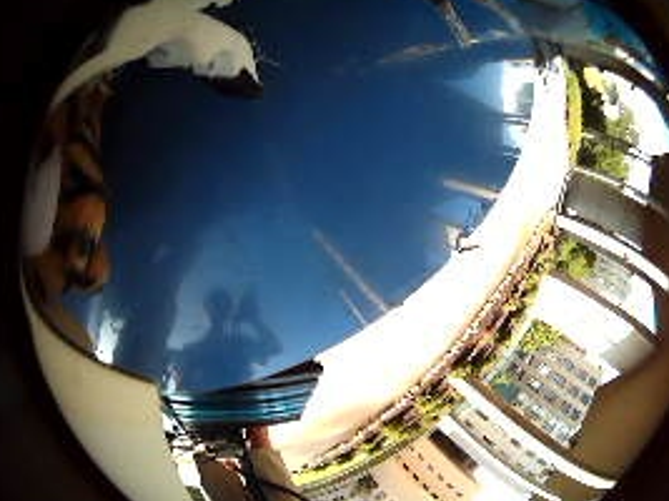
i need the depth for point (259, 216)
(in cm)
9.1 cm
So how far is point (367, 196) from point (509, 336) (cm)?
608.3 cm
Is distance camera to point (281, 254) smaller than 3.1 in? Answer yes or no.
no
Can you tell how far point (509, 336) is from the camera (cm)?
340.4 cm
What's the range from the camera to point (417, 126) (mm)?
104 mm
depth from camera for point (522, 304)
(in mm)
3301 mm
